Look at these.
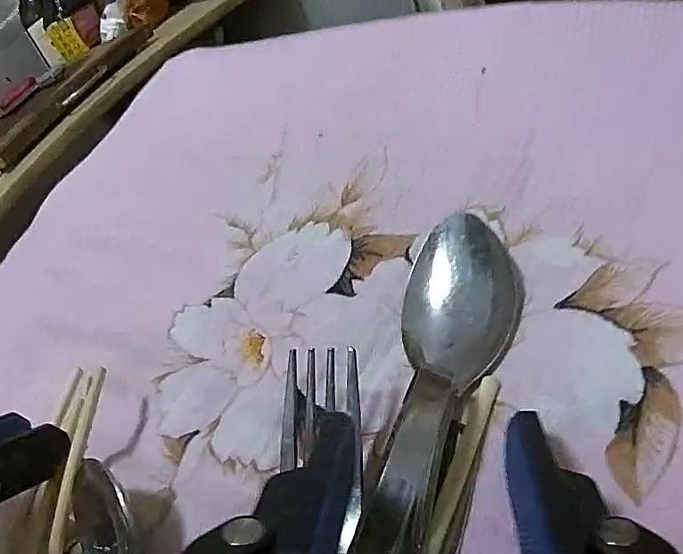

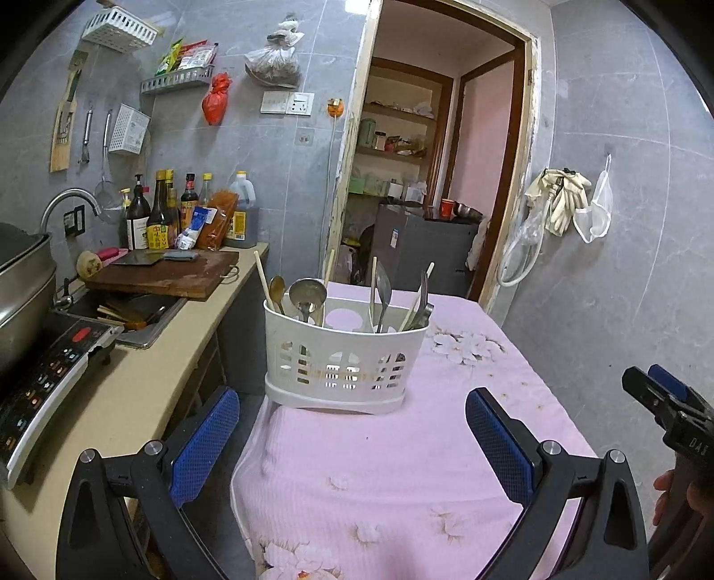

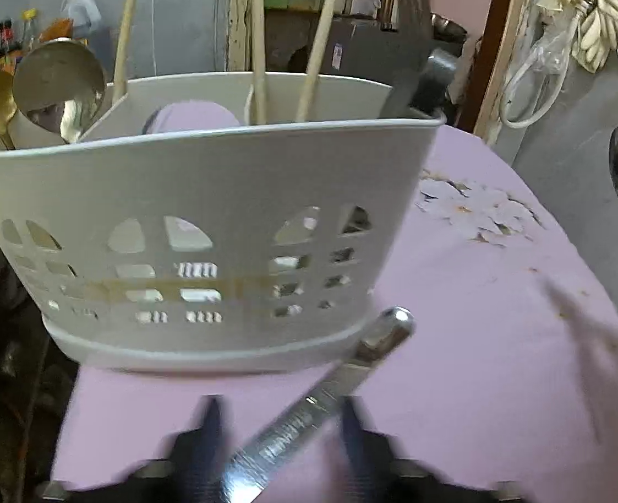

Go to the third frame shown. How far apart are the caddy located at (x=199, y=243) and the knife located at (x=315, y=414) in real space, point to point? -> 3.8 inches
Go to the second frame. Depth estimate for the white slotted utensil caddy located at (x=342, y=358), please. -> 11.3 inches
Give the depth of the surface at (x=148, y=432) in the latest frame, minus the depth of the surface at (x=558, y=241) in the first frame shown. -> -1.4 inches
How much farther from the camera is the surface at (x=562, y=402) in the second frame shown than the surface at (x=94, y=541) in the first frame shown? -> 23.5 inches
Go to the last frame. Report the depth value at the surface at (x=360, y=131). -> 3.4 inches
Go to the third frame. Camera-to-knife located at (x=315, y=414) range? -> 5.7 inches
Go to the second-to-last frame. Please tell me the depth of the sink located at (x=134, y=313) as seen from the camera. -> 17.1 inches
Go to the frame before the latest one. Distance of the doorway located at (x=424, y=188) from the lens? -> 77.4 inches
